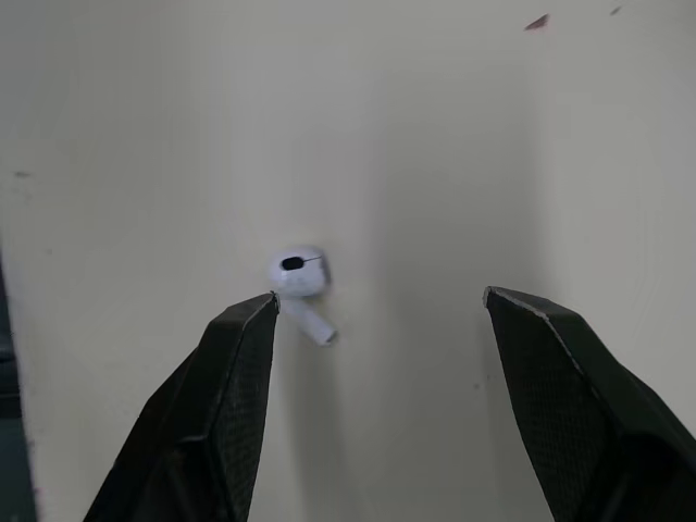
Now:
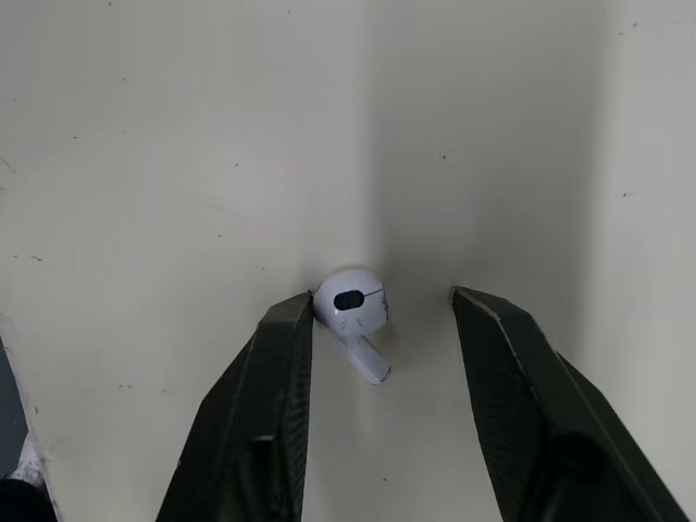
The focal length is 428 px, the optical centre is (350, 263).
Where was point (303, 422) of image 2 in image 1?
on the gripper
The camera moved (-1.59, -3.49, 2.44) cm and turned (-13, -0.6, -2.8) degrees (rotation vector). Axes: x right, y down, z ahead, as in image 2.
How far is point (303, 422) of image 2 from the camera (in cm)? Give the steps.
Same point in image 1: it moves with the camera, so can't triangulate
Depth by eye ≈ 8.0 cm
